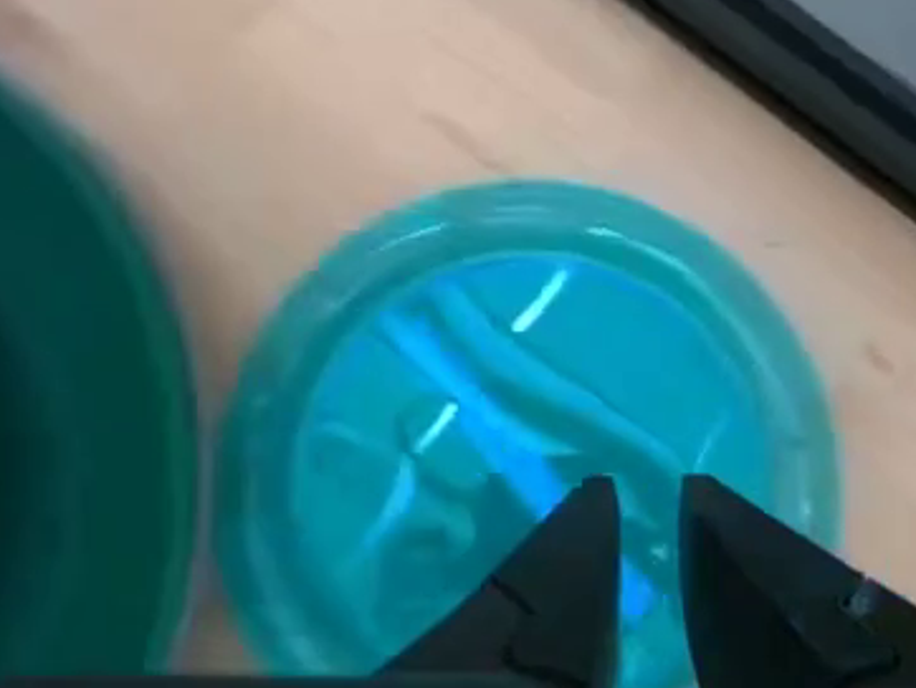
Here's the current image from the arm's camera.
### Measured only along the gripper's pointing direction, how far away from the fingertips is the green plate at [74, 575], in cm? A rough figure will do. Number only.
5

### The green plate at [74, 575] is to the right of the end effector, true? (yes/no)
No

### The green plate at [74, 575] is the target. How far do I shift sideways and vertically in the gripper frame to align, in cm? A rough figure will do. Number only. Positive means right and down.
(-12, 5)

